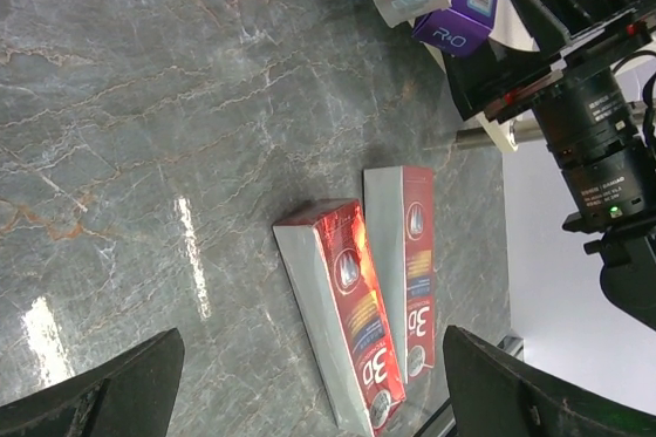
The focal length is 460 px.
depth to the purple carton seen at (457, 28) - 318 millimeters
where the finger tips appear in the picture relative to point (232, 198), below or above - below
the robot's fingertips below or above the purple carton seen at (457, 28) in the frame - below
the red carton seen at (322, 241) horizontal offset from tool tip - right by 6 millimeters
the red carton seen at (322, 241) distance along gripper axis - 143 millimeters
